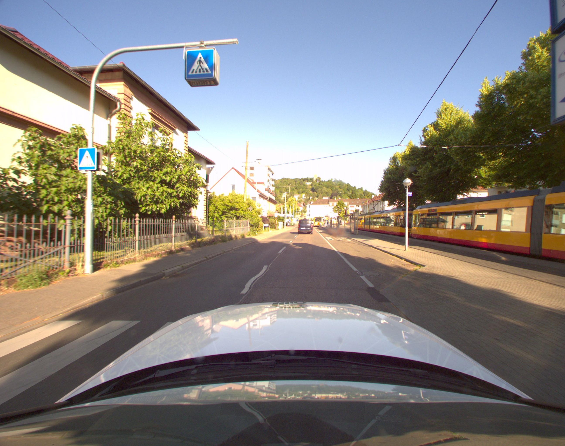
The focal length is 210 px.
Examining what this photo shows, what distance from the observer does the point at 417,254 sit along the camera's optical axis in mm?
9854

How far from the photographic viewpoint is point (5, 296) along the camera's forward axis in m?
4.21

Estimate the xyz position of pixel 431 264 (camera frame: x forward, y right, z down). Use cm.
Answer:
(767, 525, 153)

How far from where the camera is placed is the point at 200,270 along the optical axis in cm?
730

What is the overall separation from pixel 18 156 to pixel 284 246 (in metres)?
11.7

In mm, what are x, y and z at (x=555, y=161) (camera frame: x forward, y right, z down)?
(13107, 16662, -3671)

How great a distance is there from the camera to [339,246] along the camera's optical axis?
14.1 meters

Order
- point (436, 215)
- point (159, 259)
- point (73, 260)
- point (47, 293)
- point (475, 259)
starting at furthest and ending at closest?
1. point (436, 215)
2. point (475, 259)
3. point (159, 259)
4. point (73, 260)
5. point (47, 293)

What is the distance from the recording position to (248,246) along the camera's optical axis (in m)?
14.4

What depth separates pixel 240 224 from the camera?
2324 centimetres

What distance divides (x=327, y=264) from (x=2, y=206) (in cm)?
1104

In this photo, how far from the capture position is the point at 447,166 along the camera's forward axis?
22.1m

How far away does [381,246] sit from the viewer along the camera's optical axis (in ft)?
44.4

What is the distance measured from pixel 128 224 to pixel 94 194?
1.57 meters

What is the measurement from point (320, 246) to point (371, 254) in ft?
12.9

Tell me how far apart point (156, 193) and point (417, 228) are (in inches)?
832

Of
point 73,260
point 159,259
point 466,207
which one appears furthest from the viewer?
point 466,207

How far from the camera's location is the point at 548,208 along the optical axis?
1104 centimetres

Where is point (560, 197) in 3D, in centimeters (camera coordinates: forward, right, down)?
(868, 1126, -98)

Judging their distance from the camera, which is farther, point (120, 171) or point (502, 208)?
point (502, 208)

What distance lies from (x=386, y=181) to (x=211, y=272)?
31.9 m

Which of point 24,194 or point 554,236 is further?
point 554,236
